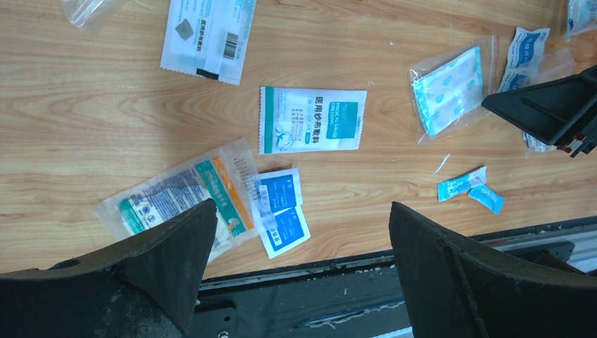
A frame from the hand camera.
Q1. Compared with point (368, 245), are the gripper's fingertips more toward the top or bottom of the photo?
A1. top

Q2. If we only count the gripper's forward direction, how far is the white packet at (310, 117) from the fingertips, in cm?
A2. 13.4

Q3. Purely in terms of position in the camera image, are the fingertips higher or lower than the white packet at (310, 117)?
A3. lower

